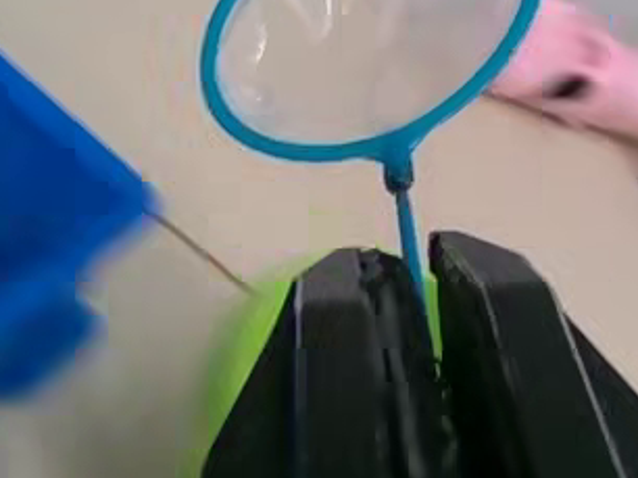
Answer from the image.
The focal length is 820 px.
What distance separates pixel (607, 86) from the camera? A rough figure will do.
Approximately 52 cm
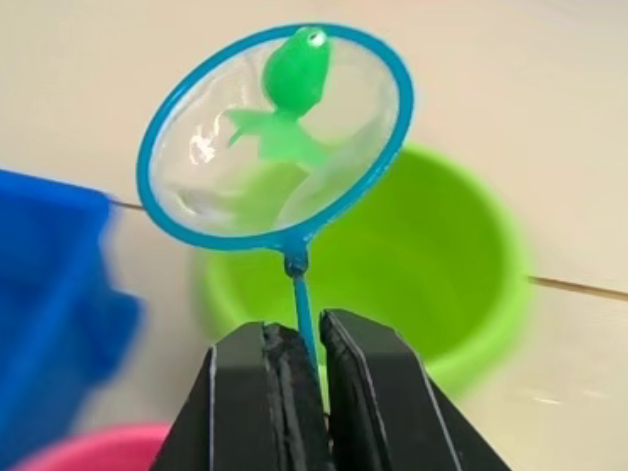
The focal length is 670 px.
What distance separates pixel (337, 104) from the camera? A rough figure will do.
Approximately 17 cm
